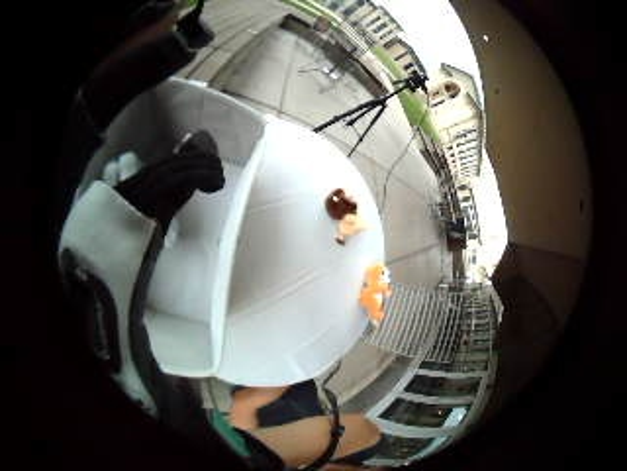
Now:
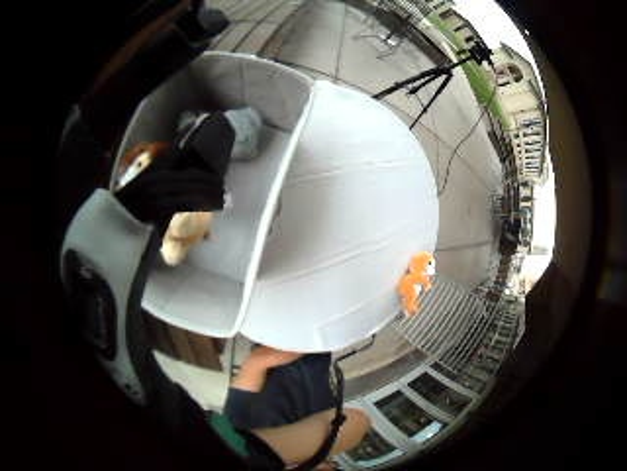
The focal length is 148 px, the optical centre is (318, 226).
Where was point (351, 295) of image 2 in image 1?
[318, 317]
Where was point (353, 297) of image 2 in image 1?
[320, 318]
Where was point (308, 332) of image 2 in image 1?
[284, 363]
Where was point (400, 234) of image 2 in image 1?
[351, 252]
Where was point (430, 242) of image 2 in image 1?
[379, 255]
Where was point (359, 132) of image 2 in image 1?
[305, 164]
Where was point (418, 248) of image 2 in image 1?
[370, 262]
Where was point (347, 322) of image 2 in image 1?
[321, 345]
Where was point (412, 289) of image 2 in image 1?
[374, 300]
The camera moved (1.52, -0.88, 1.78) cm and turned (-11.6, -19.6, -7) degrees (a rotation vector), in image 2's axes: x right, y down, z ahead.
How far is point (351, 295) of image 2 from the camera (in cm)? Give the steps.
Same point in image 1: (318, 317)
Lens distortion: too large to triangulate
Depth ≈ 38.2 cm
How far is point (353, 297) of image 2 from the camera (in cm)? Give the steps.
Same point in image 1: (320, 318)
Lens distortion: too large to triangulate
Depth ≈ 38.4 cm
